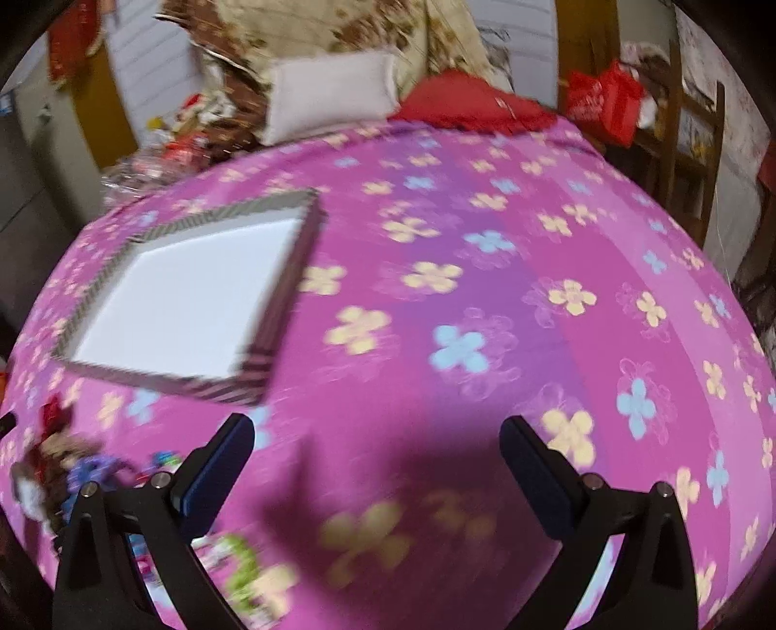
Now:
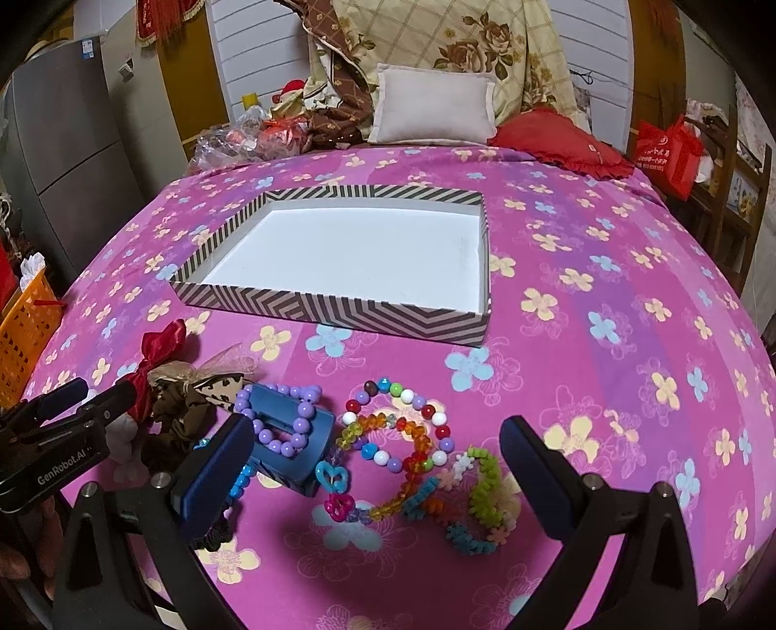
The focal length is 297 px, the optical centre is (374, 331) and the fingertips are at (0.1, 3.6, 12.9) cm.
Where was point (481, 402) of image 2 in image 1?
[247, 480]
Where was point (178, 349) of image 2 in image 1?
[56, 422]
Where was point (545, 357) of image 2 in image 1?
[343, 413]
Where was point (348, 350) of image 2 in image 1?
[154, 415]
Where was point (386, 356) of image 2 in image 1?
[176, 421]
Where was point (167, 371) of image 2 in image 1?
[49, 444]
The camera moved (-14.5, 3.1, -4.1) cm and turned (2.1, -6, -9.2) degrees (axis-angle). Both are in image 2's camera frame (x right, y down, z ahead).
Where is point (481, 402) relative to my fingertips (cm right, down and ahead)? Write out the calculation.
Match in image 1: (247, 480)
Lens distortion: too large to triangulate
Estimated depth ≈ 19.1 cm
Right of the camera ≈ 7.4 cm
Down from the camera ≈ 4.9 cm
Offset = (right, down, depth) - fingertips = (7.4, 4.9, 19.1) - (0.1, 3.6, 12.9) = (7.3, 1.3, 6.2) cm
Between the fingers? no
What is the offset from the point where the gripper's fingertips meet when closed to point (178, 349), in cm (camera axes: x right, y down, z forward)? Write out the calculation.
Match in image 1: (56, 422)
Lens distortion: too large to triangulate
Estimated depth ≈ 23.3 cm
Right of the camera ≈ -18.2 cm
Down from the camera ≈ 1.7 cm
Offset = (right, down, depth) - fingertips = (-18.2, 1.7, 23.3) - (0.1, 3.6, 12.9) = (-18.3, -1.9, 10.4) cm
Between the fingers? no
